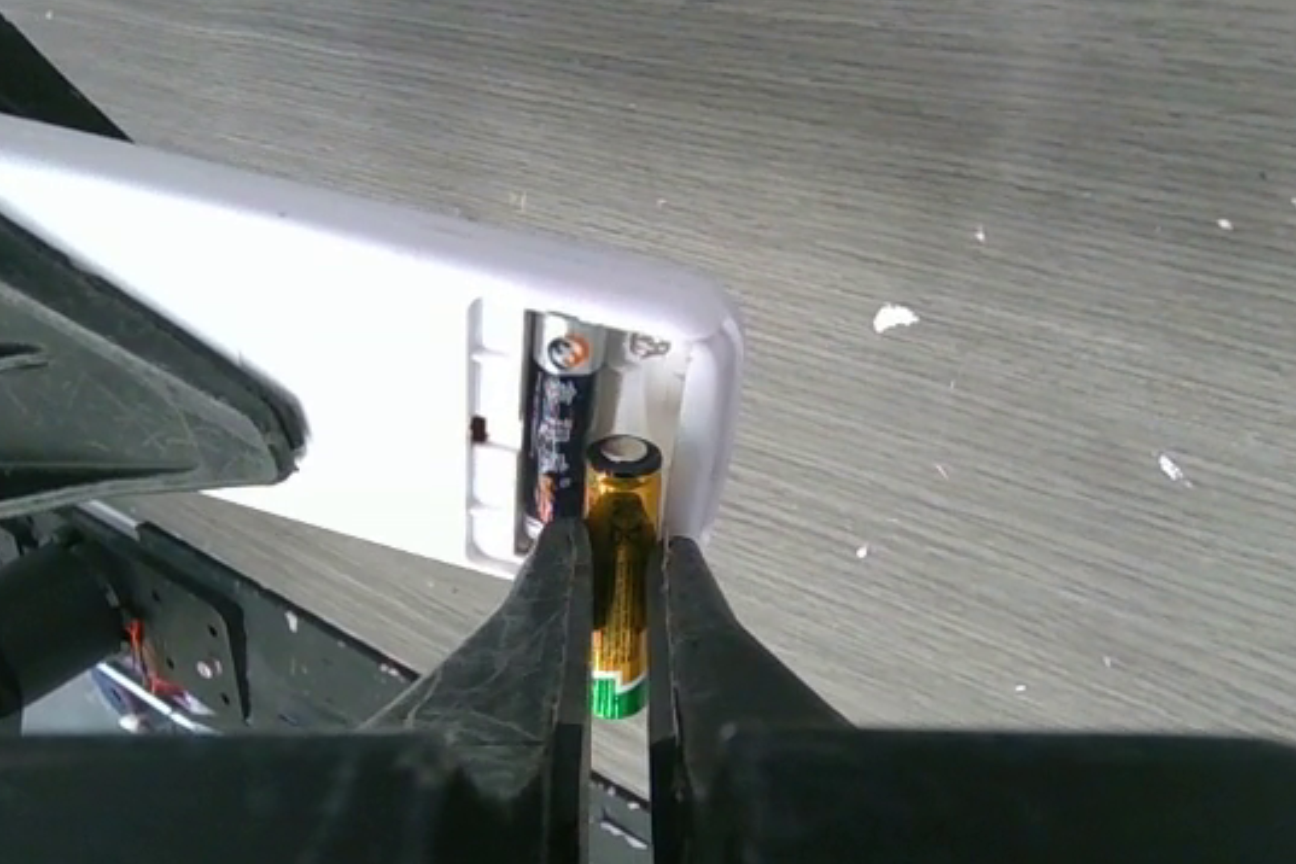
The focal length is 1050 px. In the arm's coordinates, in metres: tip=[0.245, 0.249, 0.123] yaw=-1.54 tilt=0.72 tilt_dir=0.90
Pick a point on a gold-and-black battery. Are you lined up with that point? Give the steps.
Gold-and-black battery: pixel (623, 462)
Where the gripper would land if lowered straight down: (910, 326)
Offset right in the picture ≈ 0.002 m
Offset up in the picture ≈ 0.016 m (measured parallel to the ground, though from here the point appears below the landing spot)
Picture right, in the arm's axes = (cos(yaw), sin(yaw)) = (cos(-1.54), sin(-1.54)) = (0.031, -1.000)
Picture up, in the arm's axes = (-sin(yaw), cos(yaw)) = (1.000, 0.031)
Move = offset right × picture right + offset up × picture up = 0.002 × (0.031, -1.000) + 0.016 × (1.000, 0.031) = (0.016, -0.002) m
Target = tip + move = (0.245, 0.249) + (0.016, -0.002) = (0.261, 0.247) m
Length of the move = √(0.016² + (-0.002)²) = 0.016 m
Lined up (within 0.02 m)? 0.016 < 0.02, so yes
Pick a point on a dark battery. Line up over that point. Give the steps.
Dark battery: pixel (568, 346)
Where the gripper would land if lowered straight down: (910, 326)
Offset right in the picture ≈ -0.005 m
Offset up in the picture ≈ 0.030 m
Picture right, in the arm's axes = (cos(yaw), sin(yaw)) = (cos(-1.54), sin(-1.54)) = (0.031, -1.000)
Picture up, in the arm's axes = (-sin(yaw), cos(yaw)) = (1.000, 0.031)
Move = offset right × picture right + offset up × picture up = -0.005 × (0.031, -1.000) + 0.030 × (1.000, 0.031) = (0.030, 0.006) m
Target = tip + move = (0.245, 0.249) + (0.030, 0.006) = (0.275, 0.255) m
Length of the move = √(0.030² + 0.006²) = 0.031 m
Lined up already (within 0.02 m)? 0.031 ≥ 0.02, so no
